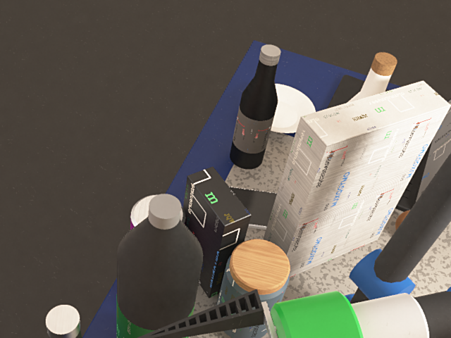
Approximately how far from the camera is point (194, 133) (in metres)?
2.068

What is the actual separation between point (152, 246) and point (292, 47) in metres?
2.090

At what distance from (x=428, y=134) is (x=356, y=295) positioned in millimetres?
232

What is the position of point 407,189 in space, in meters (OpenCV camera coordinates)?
(0.320, 0.035, 1.022)

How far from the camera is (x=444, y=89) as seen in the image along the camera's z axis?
2.458 meters

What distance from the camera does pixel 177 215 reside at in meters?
0.534

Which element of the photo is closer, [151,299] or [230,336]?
[151,299]

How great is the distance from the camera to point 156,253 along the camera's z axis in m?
0.553

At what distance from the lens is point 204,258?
79.8 centimetres

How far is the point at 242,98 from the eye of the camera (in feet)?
3.066

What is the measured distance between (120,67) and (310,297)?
6.212 ft

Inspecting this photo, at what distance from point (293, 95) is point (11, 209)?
100.2cm

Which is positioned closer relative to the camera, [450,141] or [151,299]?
[151,299]

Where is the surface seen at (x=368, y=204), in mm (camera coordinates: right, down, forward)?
(204, 51, 831)

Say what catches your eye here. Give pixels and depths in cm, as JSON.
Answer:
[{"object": "box", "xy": [351, 172], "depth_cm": 73.5}, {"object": "bottle", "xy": [157, 270], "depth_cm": 55.8}]

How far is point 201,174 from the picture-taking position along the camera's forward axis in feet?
2.503

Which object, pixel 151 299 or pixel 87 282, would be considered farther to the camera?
pixel 87 282

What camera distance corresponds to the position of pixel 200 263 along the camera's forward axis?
1.940 feet
